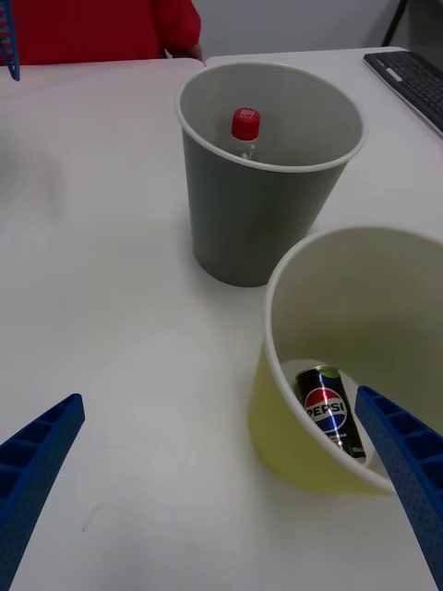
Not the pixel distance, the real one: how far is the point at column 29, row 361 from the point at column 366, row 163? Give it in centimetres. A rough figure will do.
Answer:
about 69cm
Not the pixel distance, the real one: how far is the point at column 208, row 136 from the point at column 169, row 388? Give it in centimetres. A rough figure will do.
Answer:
about 32cm
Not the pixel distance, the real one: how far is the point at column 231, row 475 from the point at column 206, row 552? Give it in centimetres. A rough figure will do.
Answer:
about 7cm
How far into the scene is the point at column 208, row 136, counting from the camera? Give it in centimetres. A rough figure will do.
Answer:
about 46cm
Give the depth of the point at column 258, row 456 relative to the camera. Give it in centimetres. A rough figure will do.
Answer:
about 40cm
